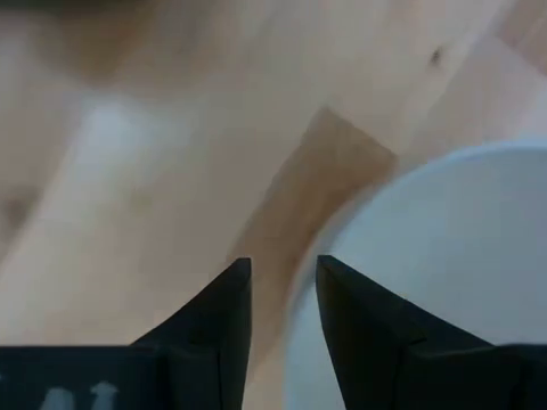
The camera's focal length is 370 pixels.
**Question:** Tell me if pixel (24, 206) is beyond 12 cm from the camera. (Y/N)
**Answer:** Y

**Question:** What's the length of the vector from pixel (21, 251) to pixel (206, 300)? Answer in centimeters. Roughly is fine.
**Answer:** roughly 14 cm

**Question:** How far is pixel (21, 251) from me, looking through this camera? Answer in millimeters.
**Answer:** Roughly 166 mm.

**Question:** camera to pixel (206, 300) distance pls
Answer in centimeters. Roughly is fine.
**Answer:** Looks like 8 cm.

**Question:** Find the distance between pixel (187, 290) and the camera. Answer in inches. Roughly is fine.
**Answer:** Depth: 7 in.

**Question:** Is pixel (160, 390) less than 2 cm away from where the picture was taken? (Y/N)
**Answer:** N

